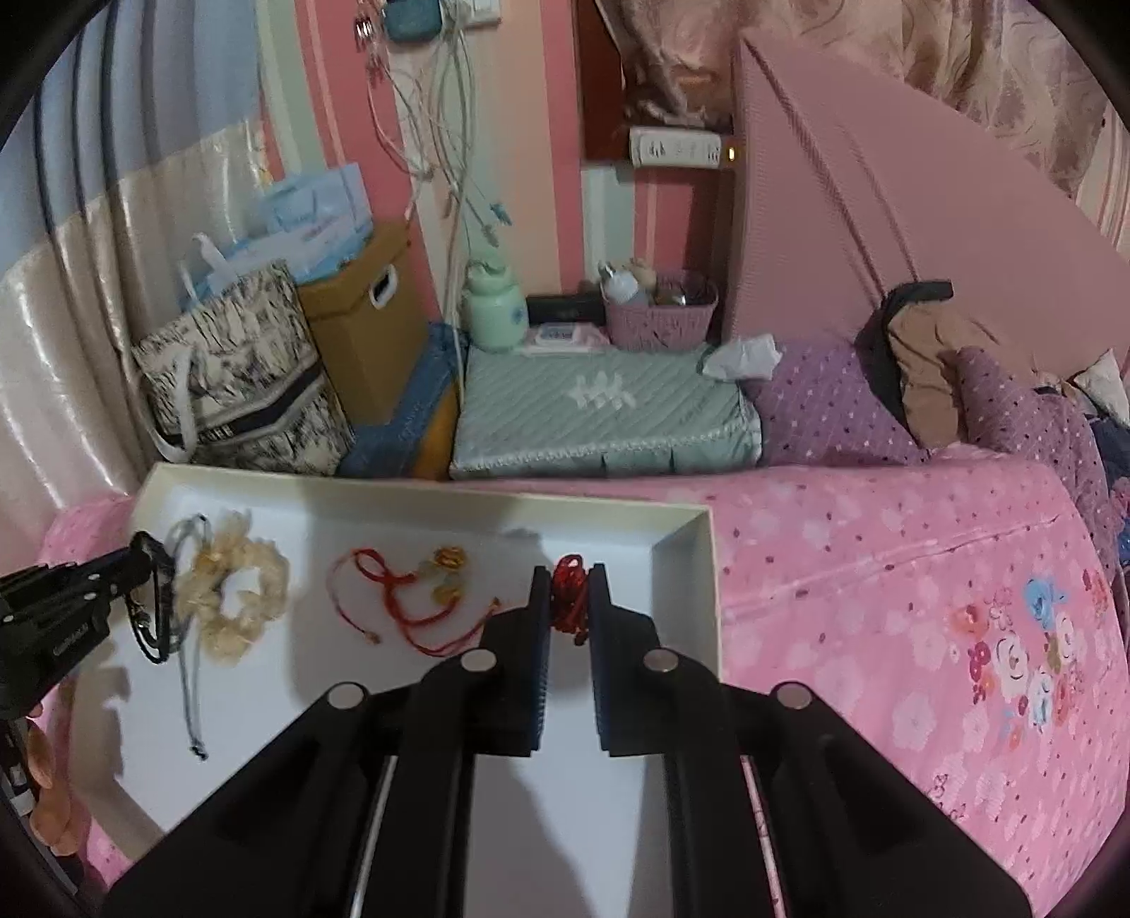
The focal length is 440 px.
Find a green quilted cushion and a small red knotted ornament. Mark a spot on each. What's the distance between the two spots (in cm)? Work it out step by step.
Green quilted cushion: pixel (599, 410), depth ≈ 65.4 cm
Small red knotted ornament: pixel (568, 600), depth ≈ 11.4 cm
Offset in the image plane ≈ 12.7 cm
Depth offset = 65.4 − 11.4 = 54.0 cm
Total distance = √(offset in the image plane² + depth offset²) = √(12.7² + 54.0²) = 55.5 cm
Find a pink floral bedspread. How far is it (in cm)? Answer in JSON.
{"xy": [918, 565], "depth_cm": 15.9}
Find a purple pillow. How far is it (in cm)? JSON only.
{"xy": [834, 410], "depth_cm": 55.3}
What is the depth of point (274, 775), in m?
0.04
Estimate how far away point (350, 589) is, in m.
0.18
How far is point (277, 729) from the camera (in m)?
0.14
